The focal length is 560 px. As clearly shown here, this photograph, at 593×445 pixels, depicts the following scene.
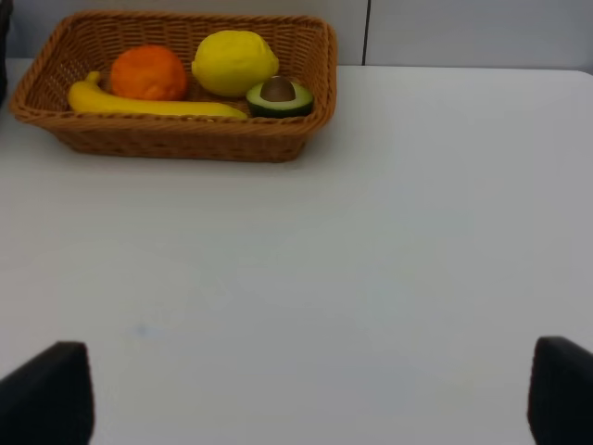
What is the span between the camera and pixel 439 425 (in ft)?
1.215

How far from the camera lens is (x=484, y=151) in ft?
1.844

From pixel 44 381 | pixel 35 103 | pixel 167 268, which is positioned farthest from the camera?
pixel 35 103

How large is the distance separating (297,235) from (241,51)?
7.76 inches

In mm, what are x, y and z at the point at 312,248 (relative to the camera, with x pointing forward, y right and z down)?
(474, 15, 19)

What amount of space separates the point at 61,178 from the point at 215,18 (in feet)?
0.780

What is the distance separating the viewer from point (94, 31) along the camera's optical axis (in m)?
0.628

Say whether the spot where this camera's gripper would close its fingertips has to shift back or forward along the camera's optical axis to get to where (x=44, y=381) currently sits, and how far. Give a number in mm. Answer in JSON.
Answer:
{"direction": "back", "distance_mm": 22}

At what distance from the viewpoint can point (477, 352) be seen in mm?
406

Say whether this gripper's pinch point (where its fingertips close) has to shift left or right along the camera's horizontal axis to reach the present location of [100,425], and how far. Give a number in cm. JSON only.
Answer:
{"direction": "left", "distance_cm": 13.2}

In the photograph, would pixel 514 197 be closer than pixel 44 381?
No

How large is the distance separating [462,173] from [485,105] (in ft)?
0.402

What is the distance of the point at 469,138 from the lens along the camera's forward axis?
1.891 feet

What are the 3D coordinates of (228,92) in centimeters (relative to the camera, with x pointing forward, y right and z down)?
(57.0, -6.8, -13.7)

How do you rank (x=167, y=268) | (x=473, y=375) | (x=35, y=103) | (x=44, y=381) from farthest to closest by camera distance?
(x=35, y=103)
(x=167, y=268)
(x=473, y=375)
(x=44, y=381)

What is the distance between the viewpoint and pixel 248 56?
54.7cm

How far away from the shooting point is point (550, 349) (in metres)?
0.111

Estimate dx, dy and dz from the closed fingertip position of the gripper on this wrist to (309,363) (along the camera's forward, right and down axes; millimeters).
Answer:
(280, 6, 68)

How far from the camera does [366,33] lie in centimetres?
64.1

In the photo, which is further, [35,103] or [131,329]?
[35,103]

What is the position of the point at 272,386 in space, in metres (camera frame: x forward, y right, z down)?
(0.388, -0.015, 0.111)

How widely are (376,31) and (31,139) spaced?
390mm

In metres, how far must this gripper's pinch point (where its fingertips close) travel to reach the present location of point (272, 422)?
0.271

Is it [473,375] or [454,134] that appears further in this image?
[454,134]

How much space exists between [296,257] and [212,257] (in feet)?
0.232

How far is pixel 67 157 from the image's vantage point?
55.7 cm

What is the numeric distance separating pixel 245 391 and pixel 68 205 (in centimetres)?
25.0
